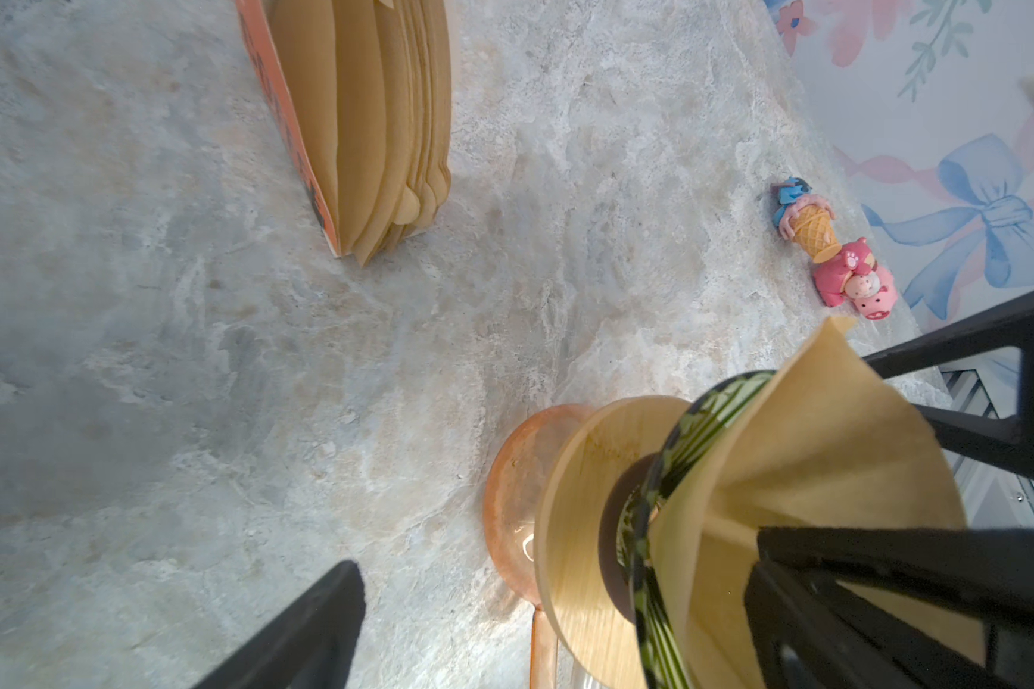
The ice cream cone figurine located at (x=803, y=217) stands 38 mm high.
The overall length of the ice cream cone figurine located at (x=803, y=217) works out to 72 mm.
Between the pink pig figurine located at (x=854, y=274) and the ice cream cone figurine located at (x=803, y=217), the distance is 66 mm.
